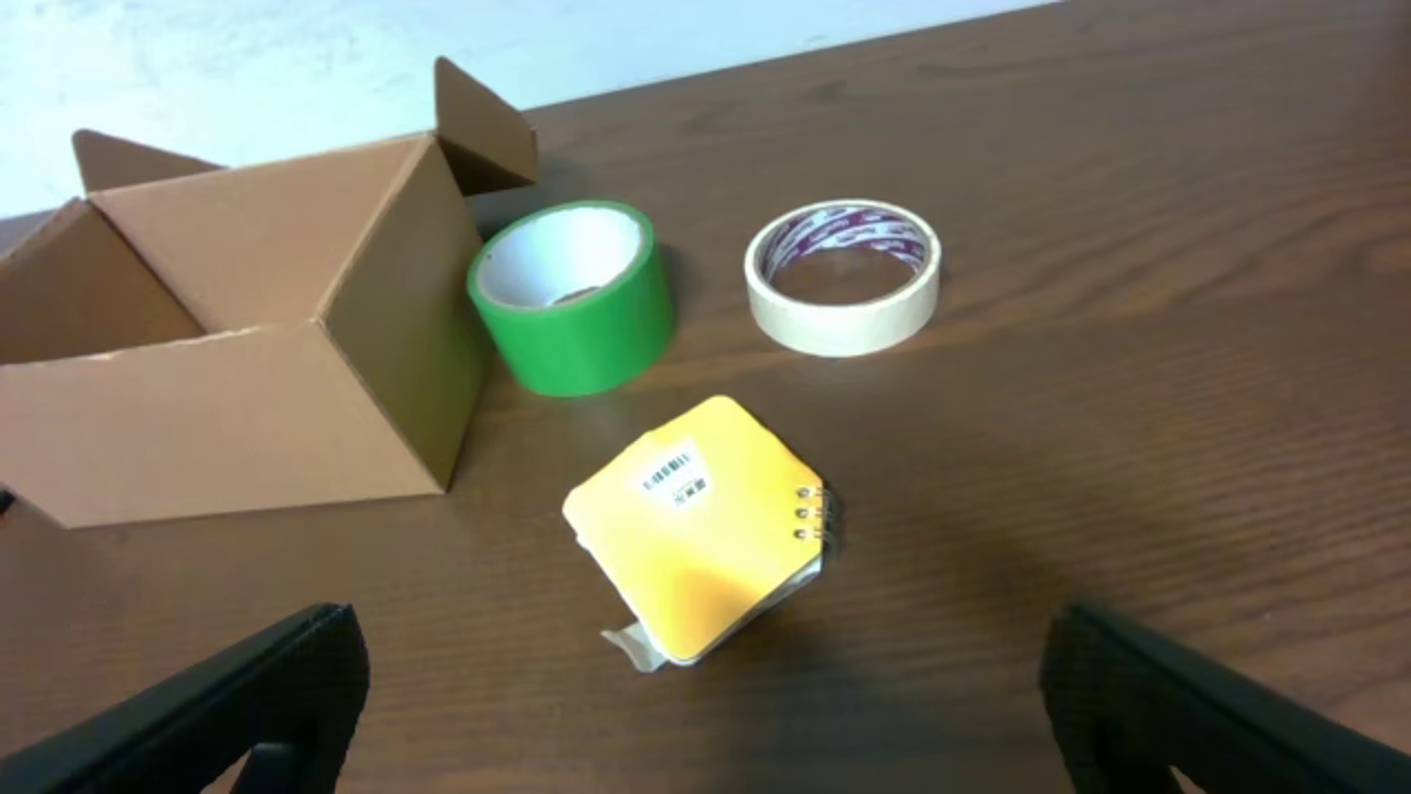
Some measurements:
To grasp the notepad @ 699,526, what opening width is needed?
8.1 centimeters.
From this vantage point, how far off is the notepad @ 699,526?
24.9 centimeters.
